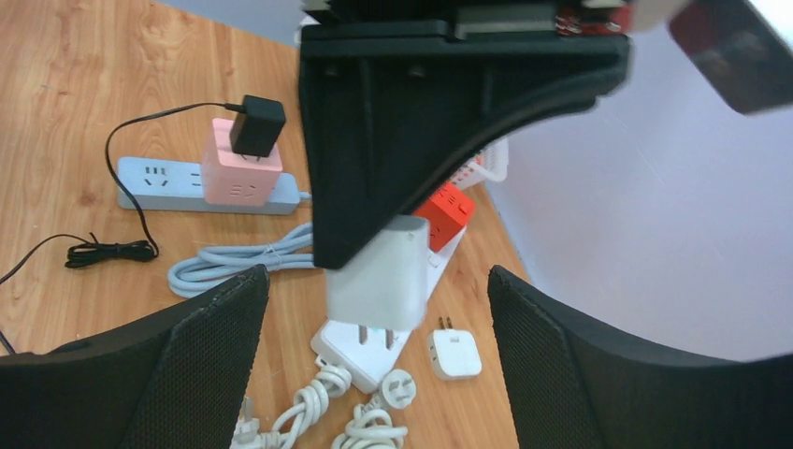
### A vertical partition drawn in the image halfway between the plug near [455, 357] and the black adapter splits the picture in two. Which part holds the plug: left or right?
right

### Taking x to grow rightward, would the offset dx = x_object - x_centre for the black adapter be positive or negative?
negative

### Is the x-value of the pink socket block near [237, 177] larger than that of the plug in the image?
no

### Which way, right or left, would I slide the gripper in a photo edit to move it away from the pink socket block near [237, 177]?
right

